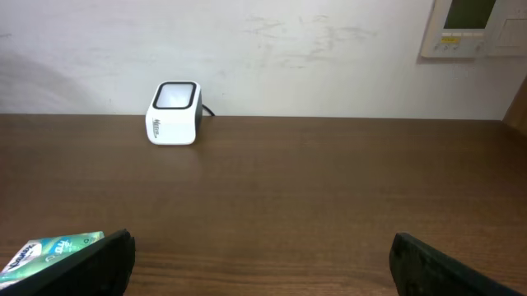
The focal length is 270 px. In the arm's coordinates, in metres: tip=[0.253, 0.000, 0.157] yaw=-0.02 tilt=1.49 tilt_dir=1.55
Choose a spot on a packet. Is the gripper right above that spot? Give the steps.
Packet: pixel (49, 252)
Spot straight below the gripper: below the picture
Error right in the picture: about -0.204 m
Error up in the picture: about 0.107 m
Picture right, in the arm's axes = (cos(yaw), sin(yaw)) = (cos(-0.02), sin(-0.02)) = (1.000, -0.020)
Picture up, in the arm's axes = (-sin(yaw), cos(yaw)) = (0.020, 1.000)
Move = error right * picture right + error up * picture up = -0.204 * (1.000, -0.020) + 0.107 * (0.020, 1.000) = (-0.202, 0.111) m
Target = tip + move = (0.253, 0.000) + (-0.202, 0.111) = (0.051, 0.111) m
Distance to move = sqrt((-0.202)^2 + 0.111^2) = 0.230 m
Lined up (within 0.02 m)? 0.230 >= 0.02, so no
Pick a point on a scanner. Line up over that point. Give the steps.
Scanner: pixel (175, 113)
Spot straight below the gripper: below the picture
Error right in the picture: about -0.155 m
Error up in the picture: about 0.382 m
Picture right, in the arm's axes = (cos(yaw), sin(yaw)) = (cos(-0.02), sin(-0.02)) = (1.000, -0.020)
Picture up, in the arm's axes = (-sin(yaw), cos(yaw)) = (0.020, 1.000)
Move = error right * picture right + error up * picture up = -0.155 * (1.000, -0.020) + 0.382 * (0.020, 1.000) = (-0.147, 0.385) m
Target = tip + move = (0.253, 0.000) + (-0.147, 0.385) = (0.106, 0.385) m
Distance to move = sqrt((-0.147)^2 + 0.385^2) = 0.412 m
Already lined up (within 0.02 m)? 0.412 >= 0.02, so no
